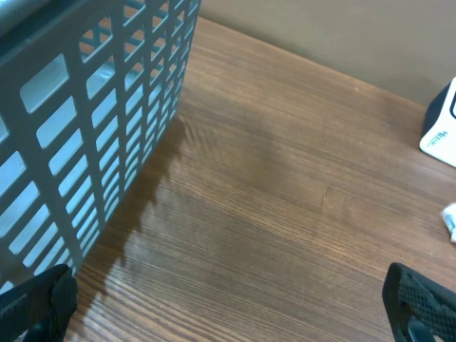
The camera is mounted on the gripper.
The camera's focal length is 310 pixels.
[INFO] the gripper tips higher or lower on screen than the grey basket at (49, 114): Lower
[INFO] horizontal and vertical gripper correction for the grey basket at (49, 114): Left 3 in; up 1 in
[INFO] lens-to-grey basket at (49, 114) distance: 5 in
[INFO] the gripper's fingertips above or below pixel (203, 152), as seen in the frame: Below
